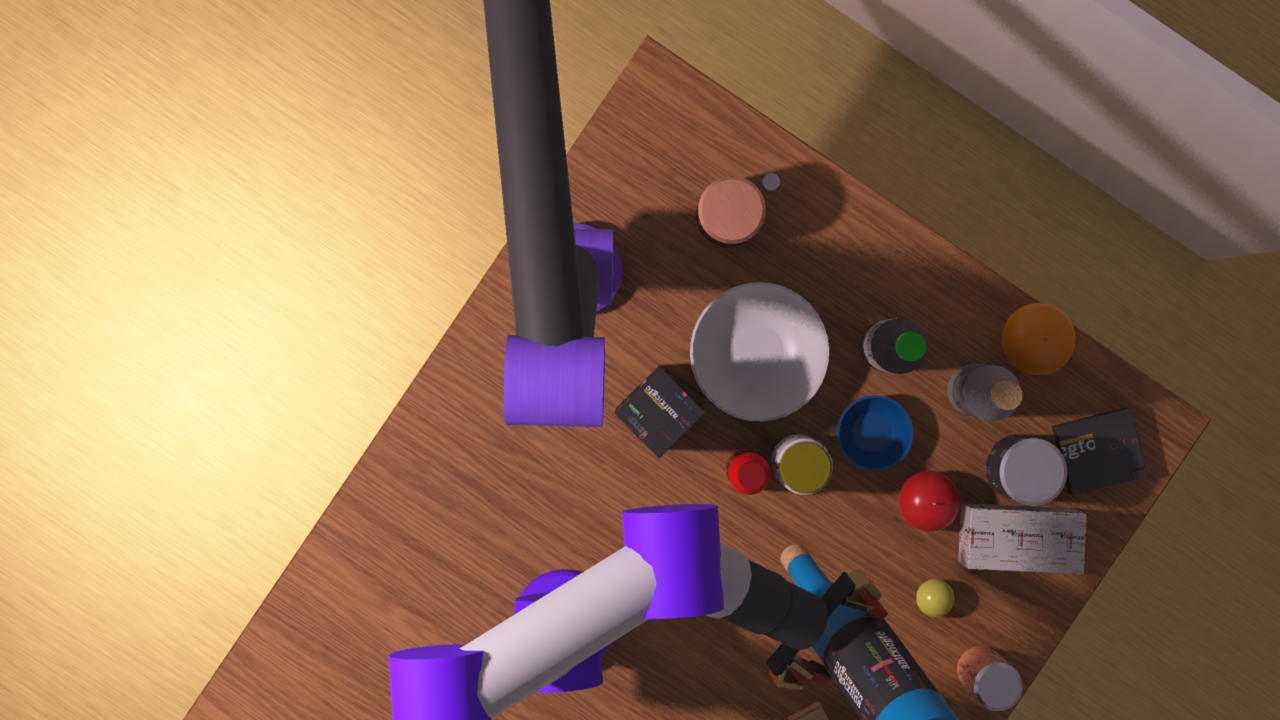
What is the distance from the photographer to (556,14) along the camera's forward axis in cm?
307.1

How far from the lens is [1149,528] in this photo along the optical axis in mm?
3078

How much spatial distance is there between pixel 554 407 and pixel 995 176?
1.344 metres

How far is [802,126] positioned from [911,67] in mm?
176

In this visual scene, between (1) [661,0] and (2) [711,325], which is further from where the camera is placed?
(1) [661,0]

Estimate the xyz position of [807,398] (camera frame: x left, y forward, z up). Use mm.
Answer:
(-187, 2413, -43)

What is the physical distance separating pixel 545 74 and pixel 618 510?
0.667 m

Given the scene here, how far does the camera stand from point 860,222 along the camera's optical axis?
8.106 ft

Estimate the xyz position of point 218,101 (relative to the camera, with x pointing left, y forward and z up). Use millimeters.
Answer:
(600, 3072, 368)

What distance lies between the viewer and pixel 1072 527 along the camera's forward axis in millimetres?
2399

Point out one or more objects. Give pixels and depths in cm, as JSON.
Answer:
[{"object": "bowl", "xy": [759, 351], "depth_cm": 246.8}, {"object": "bottle", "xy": [984, 391], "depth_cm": 229.6}]

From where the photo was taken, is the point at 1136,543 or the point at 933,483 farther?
the point at 1136,543

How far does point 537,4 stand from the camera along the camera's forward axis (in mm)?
1984

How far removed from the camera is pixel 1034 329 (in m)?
2.399

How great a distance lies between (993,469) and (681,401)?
1.257 ft

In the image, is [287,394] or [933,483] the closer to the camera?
[933,483]

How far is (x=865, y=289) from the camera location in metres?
2.472

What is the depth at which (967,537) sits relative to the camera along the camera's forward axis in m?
2.415
